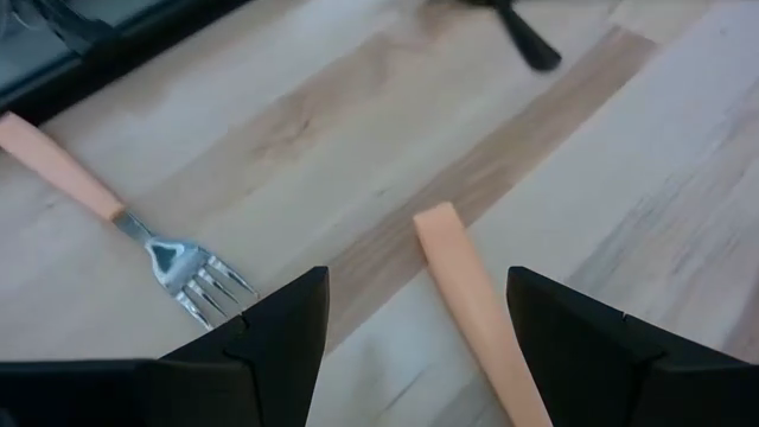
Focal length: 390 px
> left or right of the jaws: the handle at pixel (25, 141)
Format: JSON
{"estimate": "left"}
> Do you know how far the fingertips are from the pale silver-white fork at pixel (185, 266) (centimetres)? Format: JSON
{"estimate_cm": 12.0}
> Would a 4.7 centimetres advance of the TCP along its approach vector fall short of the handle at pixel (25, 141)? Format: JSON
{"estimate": true}
